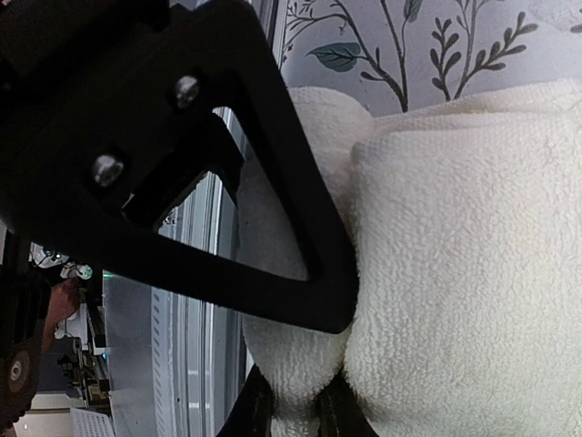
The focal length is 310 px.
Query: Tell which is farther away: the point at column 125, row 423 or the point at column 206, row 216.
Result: The point at column 125, row 423.
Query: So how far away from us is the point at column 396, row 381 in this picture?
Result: 7.0 cm.
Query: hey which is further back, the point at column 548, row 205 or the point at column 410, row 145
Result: The point at column 410, row 145.
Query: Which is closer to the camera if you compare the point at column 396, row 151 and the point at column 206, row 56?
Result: The point at column 206, row 56.
